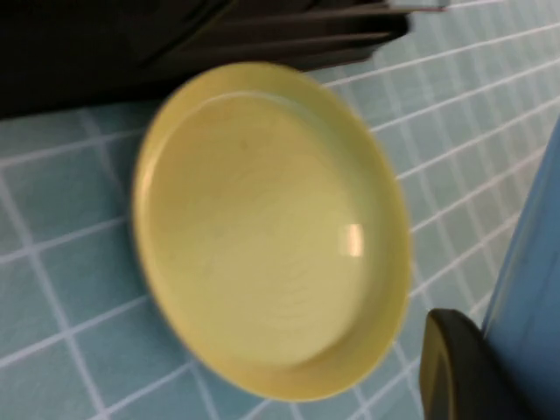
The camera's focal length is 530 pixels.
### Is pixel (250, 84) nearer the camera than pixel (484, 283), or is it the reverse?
Pixel (250, 84)

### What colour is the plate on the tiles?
The plate is yellow.

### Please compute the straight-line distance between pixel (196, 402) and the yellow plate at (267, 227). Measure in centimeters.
10.7 cm

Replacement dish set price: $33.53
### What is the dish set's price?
The dish set costs $33.53.

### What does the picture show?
A yellow plate lies on a tiled surface, with a dark object at the upper left and a smooth blue object at the right edge near a black gripper finger.

